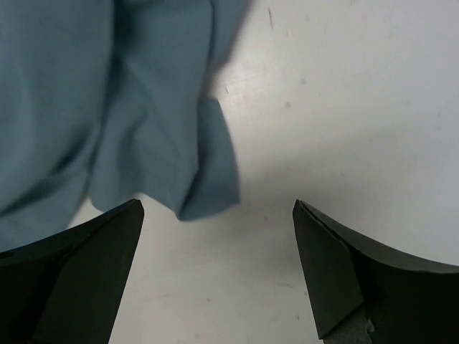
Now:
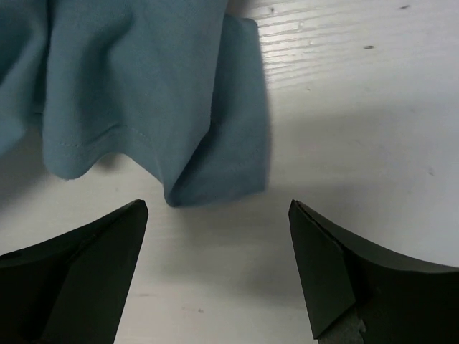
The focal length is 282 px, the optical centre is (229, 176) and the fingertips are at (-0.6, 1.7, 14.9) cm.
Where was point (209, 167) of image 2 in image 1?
[202, 192]
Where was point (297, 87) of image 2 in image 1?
[249, 134]
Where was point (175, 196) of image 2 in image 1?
[184, 214]
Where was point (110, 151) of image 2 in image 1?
[135, 193]
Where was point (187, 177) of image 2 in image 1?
[189, 201]
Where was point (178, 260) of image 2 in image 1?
[188, 262]
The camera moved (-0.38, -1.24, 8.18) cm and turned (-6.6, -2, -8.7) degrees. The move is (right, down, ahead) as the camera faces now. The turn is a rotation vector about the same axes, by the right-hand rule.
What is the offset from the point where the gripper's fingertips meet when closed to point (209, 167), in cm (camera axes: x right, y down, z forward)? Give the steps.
Match in image 1: (202, 192)
Lens distortion: small
With the camera's turn undone = (202, 192) rotated by (6.6, 2, 8.7) degrees = (212, 156)
Disparity in y = 156 - 167 = -11 px
Pixels from centre = 156 - 176 = -20 px
Depth = (focal length · move down - pixels from centre · move ahead) / disparity = (282 · (-1.24) - (-20) · 8.18) / (-11) = (-349.68 - (-163.6)) / (-11) = -186.08 / (-11) = 16.9 cm
Right of the camera = (x - centre x) · depth / focal length = (209 - 229) · 16.9 / 282 = -1.2 cm
Down from the camera = (y - centre y) · depth / focal length = (167 - 176) · 16.9 / 282 = -0.5 cm
Offset = (right, down, depth) - fingertips = (-1.2, -0.5, 16.9) - (-0.6, 1.7, 14.9) = (-0.6, -2.2, 2.0) cm
Would the fingertips close on that exact spot? no
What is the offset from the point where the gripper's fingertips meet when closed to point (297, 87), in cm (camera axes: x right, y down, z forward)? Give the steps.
Match in image 1: (249, 134)
Lens distortion: small
With the camera's turn undone = (249, 134) rotated by (6.6, 2, 8.7) degrees = (268, 104)
Disparity in x = 268 - 297 = -29 px
Pixels from centre = 268 - 229 = 39 px
Depth = (focal length · move right - pixels from centre · move ahead) / disparity = (282 · (-0.38) - 39 · 8.18) / (-29) = (-107.16 - 319.02) / (-29) = -426.18 / (-29) = 14.7 cm
Right of the camera = (x - centre x) · depth / focal length = (297 - 229) · 14.7 / 282 = 3.5 cm
Down from the camera = (y - centre y) · depth / focal length = (87 - 176) · 14.7 / 282 = -4.6 cm
Offset = (right, down, depth) - fingertips = (3.5, -4.6, 14.7) - (-0.6, 1.7, 14.9) = (4.1, -6.3, -0.2) cm
Would the fingertips close on that exact spot? no
